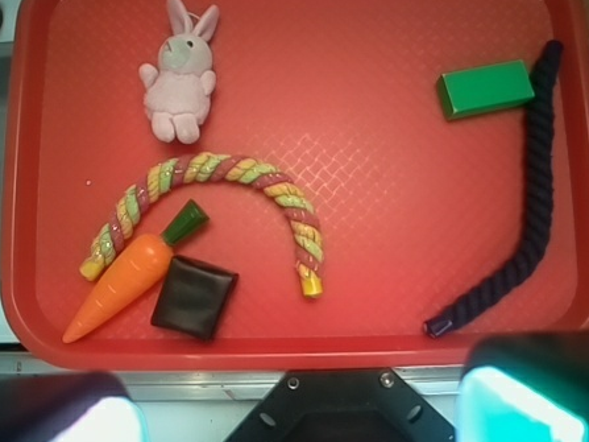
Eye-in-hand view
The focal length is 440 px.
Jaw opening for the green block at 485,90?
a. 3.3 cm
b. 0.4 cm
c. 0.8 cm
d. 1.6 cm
a.
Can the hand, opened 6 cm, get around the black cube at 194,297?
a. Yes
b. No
a.
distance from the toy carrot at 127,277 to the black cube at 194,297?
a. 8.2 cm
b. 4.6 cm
b.
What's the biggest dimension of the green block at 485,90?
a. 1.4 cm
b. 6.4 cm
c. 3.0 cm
b.
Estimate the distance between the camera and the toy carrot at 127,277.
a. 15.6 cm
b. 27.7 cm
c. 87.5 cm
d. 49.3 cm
b.
